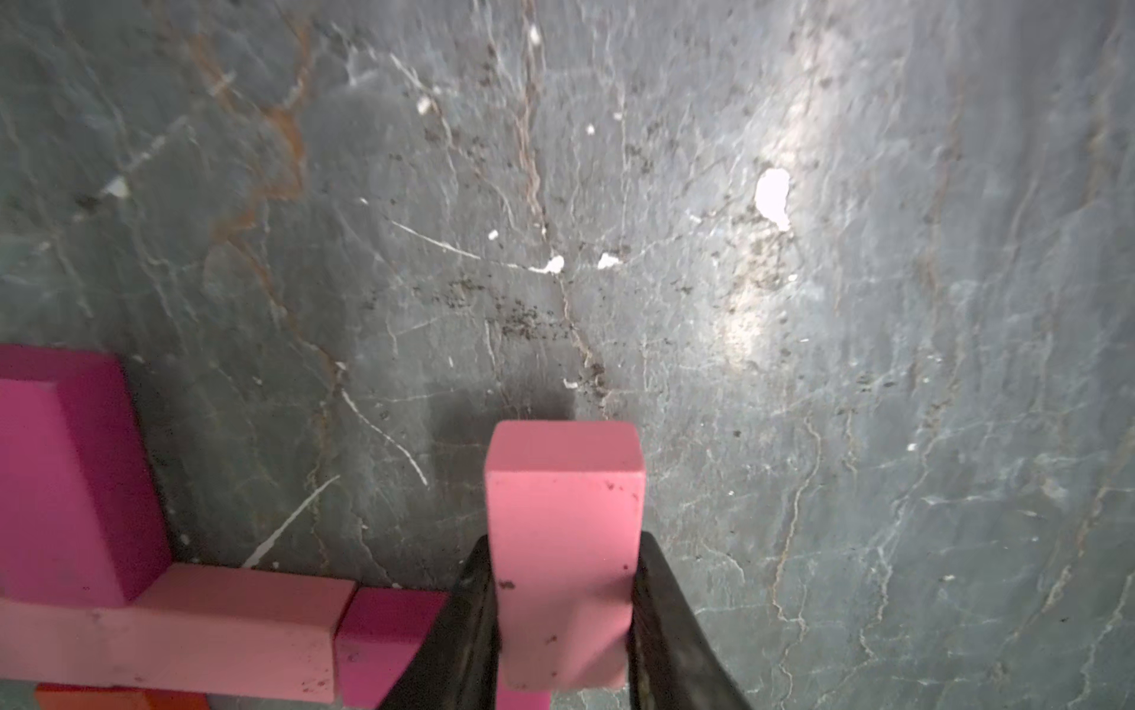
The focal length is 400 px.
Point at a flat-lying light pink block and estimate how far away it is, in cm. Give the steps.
Location: (581, 509)
Endpoints: (491, 555), (637, 555)
Apparent span = 637 - 491 = 146 px
Real span ≈ 2.7 cm
Depth = focal length × real span / apparent span = 400 × 2.7 / 146 = 7.4 cm
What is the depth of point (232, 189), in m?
0.084
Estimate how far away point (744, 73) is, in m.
0.080
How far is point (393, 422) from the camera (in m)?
0.102
